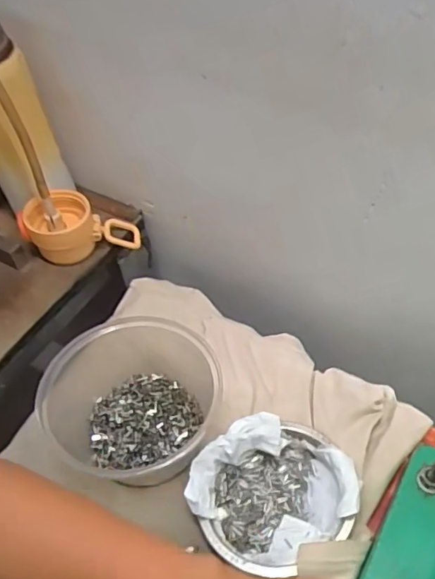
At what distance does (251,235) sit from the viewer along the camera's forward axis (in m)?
0.527

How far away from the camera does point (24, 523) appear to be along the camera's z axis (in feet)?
0.955

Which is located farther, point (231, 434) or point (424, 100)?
point (231, 434)

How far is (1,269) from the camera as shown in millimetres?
556

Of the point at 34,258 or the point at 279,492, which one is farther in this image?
the point at 34,258

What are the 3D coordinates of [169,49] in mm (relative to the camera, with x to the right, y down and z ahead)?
(-37, -188, 447)

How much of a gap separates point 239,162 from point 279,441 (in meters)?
0.249

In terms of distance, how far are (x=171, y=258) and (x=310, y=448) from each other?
287mm

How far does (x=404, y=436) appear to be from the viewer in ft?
1.389

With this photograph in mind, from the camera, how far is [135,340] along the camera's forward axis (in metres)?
0.520

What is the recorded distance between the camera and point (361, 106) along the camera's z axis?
1.243 ft

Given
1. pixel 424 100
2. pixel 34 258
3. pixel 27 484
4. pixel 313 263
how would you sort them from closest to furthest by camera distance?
pixel 27 484 < pixel 424 100 < pixel 313 263 < pixel 34 258

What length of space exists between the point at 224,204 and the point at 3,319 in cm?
24.1

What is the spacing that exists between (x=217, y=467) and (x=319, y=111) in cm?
28.6

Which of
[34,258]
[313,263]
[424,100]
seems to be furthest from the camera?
[34,258]

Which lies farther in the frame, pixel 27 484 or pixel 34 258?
pixel 34 258

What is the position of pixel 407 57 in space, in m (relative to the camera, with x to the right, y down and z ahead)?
(0.118, -0.142, 0.340)

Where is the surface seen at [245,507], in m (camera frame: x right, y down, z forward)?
(0.023, 0.179, 0.409)

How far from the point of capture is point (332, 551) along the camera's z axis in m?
0.357

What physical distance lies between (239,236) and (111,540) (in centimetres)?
32.9

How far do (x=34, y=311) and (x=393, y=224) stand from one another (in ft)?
1.130

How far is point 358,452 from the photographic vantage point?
42.7 cm

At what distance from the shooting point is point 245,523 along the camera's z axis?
1.313 feet
